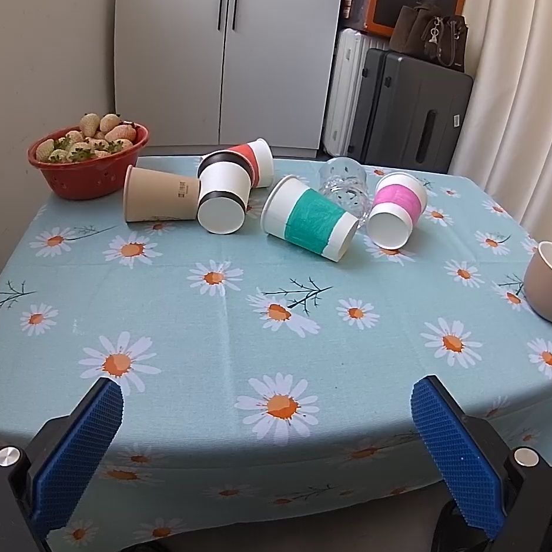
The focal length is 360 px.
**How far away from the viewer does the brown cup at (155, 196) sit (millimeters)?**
397 millimeters

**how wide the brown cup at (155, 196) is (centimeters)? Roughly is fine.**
6 centimeters

